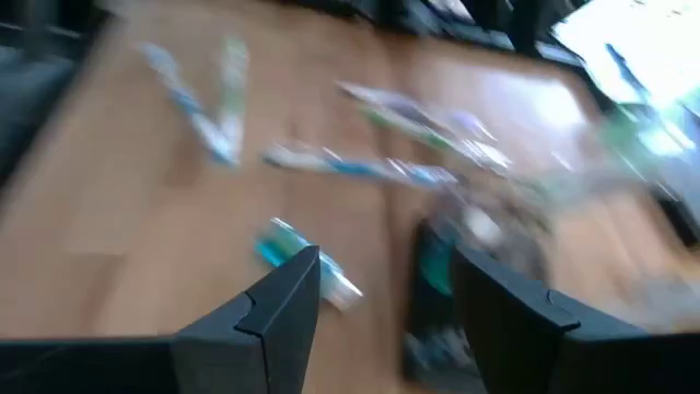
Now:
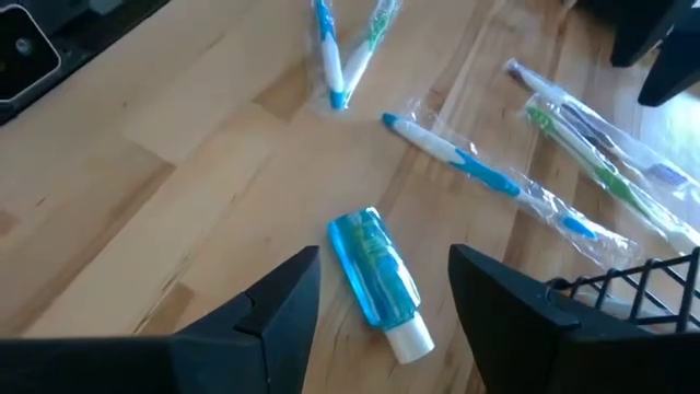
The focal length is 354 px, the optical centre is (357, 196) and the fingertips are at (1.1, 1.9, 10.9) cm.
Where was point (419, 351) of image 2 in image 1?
[352, 299]
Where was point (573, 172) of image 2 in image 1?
[407, 142]
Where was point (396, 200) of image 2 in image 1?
[293, 207]
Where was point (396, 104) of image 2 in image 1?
[269, 145]
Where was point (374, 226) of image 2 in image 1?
[284, 229]
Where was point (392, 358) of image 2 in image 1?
[336, 311]
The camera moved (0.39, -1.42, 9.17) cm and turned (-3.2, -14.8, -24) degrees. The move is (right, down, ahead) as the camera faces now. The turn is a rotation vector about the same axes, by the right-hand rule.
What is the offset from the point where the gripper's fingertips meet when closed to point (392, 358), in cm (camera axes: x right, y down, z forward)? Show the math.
Match in image 1: (336, 311)
Lens distortion: small
Corrected for the turn = (336, 311) rotated by (3.2, 14.8, 24) degrees = (384, 291)
Disparity in y = 291 - 358 = -67 px
Pixels from centre = 291 - 196 = 95 px
Depth = (focal length * move down - pixels from centre * move ahead) / disparity = (354 * (-1.42) - 95 * 9.17) / (-67) = (-502.68 - 871.15) / (-67) = -1373.83 / (-67) = 20.5 cm
Right of the camera = (x - centre x) * depth / focal length = (392 - 357) * 20.5 / 354 = 2.0 cm
Down from the camera = (y - centre y) * depth / focal length = (358 - 196) * 20.5 / 354 = 9.4 cm
From the fingertips = (right, down, depth) - fingertips = (2.0, 9.4, 20.5) - (1.1, 1.9, 10.9) = (0.9, 7.5, 9.6) cm
Would closing now pinch that exact spot? no
